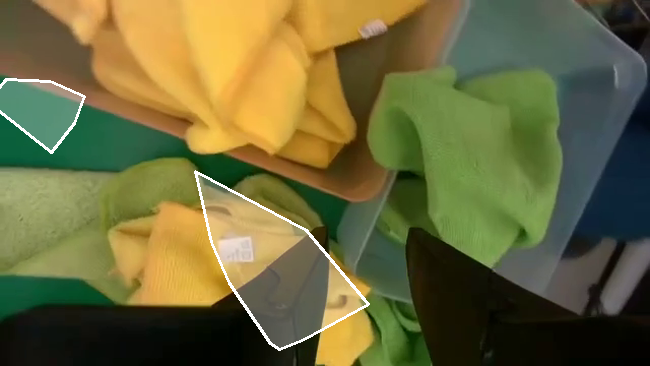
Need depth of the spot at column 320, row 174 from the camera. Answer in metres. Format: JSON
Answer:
{"result_m": 0.254}
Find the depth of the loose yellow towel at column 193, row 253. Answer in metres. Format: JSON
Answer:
{"result_m": 0.209}
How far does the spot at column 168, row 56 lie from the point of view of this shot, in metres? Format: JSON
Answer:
{"result_m": 0.155}
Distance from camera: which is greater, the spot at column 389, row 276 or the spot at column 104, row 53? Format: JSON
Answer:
{"result": "spot at column 389, row 276"}
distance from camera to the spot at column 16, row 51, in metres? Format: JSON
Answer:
{"result_m": 0.194}
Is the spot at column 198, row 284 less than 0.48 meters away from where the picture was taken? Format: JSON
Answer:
{"result": true}
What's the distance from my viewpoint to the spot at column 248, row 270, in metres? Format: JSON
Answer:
{"result_m": 0.218}
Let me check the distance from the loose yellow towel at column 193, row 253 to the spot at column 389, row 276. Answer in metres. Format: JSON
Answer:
{"result_m": 0.150}
